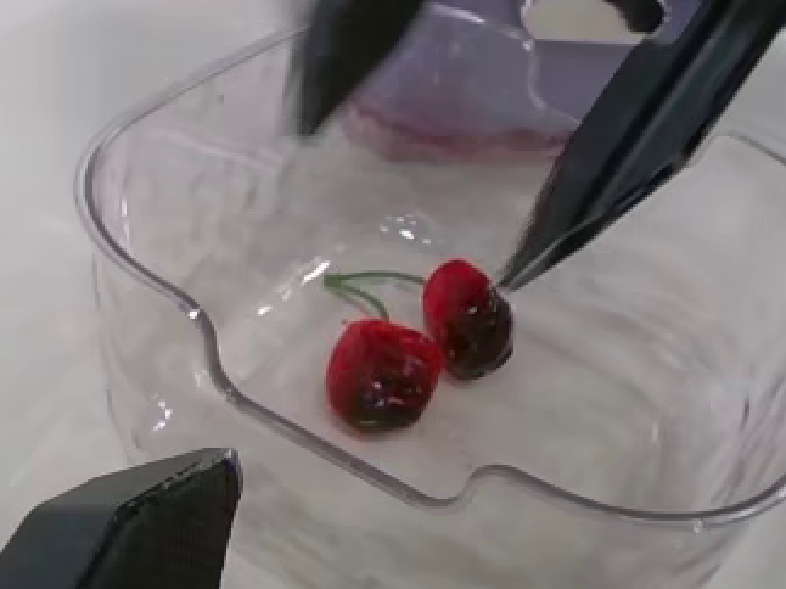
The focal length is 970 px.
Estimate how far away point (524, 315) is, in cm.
30.8
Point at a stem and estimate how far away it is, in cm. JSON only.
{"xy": [339, 285], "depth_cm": 29.6}
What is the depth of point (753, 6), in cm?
18.0
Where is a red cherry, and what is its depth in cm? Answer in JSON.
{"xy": [468, 317], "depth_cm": 27.3}
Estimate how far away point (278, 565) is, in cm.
22.1
